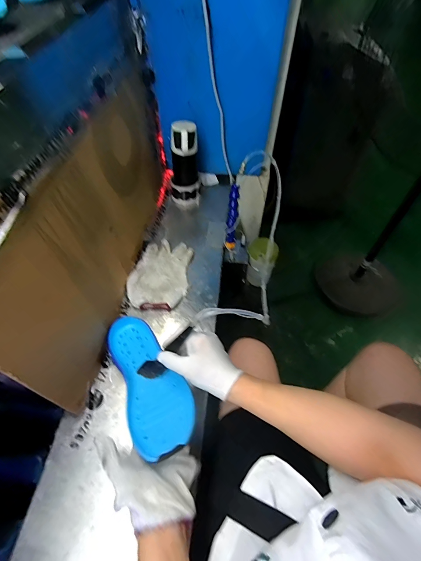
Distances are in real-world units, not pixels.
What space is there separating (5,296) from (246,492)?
1.214 feet

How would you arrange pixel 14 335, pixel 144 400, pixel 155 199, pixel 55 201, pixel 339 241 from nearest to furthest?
pixel 14 335, pixel 55 201, pixel 144 400, pixel 155 199, pixel 339 241

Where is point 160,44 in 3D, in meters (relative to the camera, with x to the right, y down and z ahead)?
(-0.108, -0.505, 0.628)

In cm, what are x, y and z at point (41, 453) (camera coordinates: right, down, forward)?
(-30.7, 31.5, 53.3)

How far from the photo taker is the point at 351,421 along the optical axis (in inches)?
13.90

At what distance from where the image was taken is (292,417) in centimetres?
38.5

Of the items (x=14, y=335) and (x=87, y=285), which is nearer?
(x=14, y=335)

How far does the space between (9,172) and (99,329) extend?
31.0cm

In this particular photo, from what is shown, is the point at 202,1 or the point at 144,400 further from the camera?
the point at 202,1

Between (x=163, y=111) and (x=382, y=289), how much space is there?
4.364 feet

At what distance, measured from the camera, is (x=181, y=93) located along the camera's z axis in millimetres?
708

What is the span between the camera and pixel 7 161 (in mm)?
321

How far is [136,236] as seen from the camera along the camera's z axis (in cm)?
70.8

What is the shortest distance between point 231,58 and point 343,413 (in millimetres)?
702

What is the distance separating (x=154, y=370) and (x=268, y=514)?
0.26 meters

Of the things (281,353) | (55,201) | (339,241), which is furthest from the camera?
(339,241)

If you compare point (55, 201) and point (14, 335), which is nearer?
point (14, 335)

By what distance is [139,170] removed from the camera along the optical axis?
689 millimetres

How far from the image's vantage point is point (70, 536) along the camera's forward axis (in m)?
0.44

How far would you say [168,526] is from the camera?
0.35 meters

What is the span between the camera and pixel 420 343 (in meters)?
1.35

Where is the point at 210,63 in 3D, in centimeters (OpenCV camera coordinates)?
(0.0, -47.5, 64.1)

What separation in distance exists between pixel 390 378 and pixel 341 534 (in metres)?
0.44
